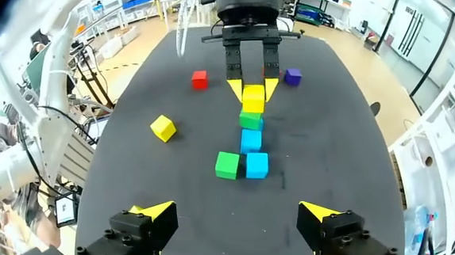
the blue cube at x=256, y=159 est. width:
31 millimetres.
